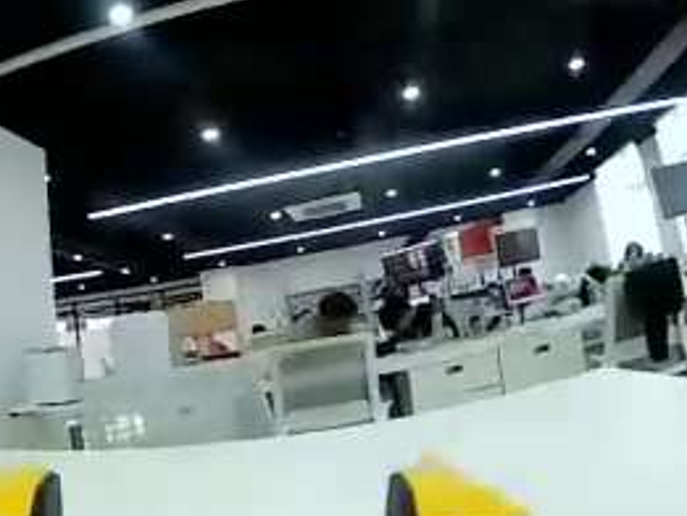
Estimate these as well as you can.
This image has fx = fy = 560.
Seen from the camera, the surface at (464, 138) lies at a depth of 200.1 in.
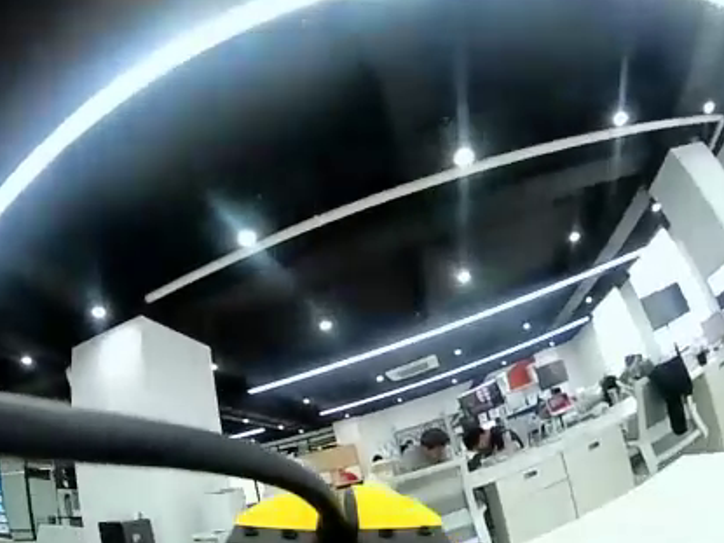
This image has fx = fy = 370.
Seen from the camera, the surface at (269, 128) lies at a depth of 82.4 in.
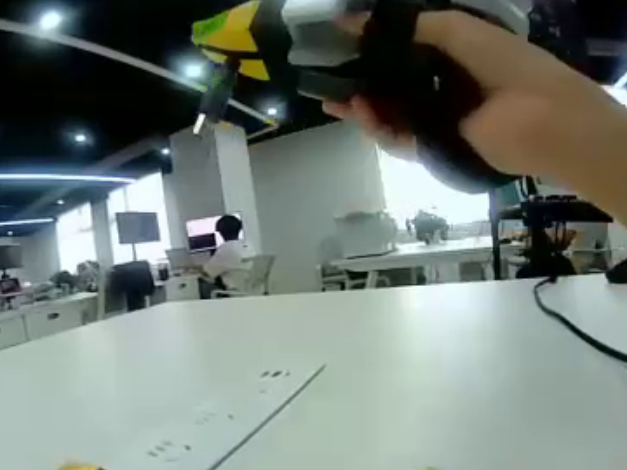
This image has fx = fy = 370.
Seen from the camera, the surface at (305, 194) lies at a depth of 211.5 in.
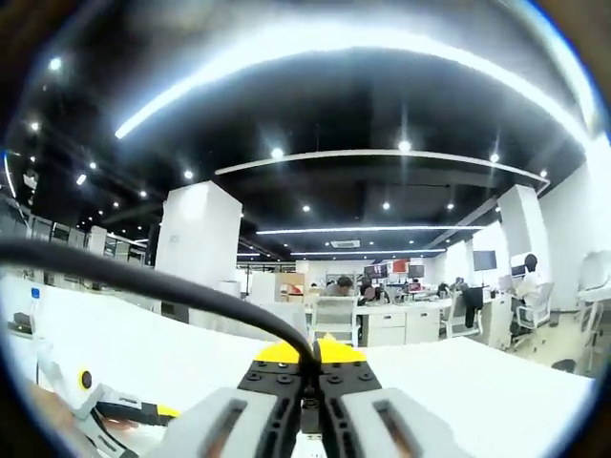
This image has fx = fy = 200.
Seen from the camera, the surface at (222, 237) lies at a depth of 115.4 in.
